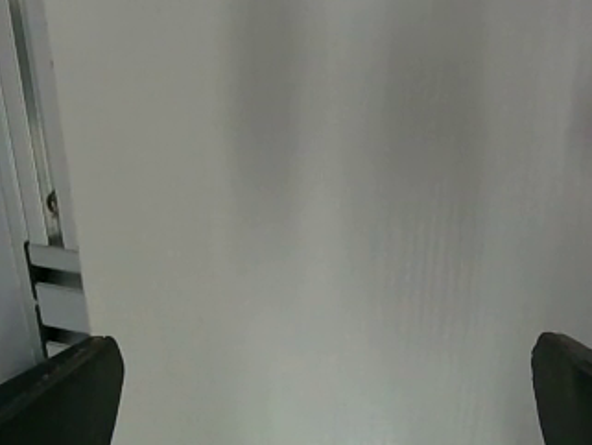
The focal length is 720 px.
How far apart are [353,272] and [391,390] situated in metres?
0.045

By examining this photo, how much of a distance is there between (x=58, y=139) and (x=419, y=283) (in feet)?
0.502

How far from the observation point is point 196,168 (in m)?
0.248

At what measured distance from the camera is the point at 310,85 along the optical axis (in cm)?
22.2

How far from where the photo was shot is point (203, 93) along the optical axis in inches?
9.35

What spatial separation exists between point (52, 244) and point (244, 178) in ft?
0.384

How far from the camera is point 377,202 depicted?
0.226 m

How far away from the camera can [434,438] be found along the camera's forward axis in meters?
0.246

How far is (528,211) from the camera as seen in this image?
208 millimetres

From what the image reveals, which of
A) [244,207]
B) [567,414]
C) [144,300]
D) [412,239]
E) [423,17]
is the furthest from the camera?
[144,300]

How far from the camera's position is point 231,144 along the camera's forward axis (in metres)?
0.240

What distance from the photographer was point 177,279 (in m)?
0.267

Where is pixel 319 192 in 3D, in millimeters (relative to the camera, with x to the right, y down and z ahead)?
(8, -9, 233)

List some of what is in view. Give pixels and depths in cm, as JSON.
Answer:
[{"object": "aluminium rail", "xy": [24, 187], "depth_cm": 30.8}]

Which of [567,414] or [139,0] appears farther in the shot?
[139,0]

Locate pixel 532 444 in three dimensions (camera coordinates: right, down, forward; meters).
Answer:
(0.078, 0.073, 0.232)

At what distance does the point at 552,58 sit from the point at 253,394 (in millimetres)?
159

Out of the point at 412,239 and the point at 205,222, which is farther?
the point at 205,222
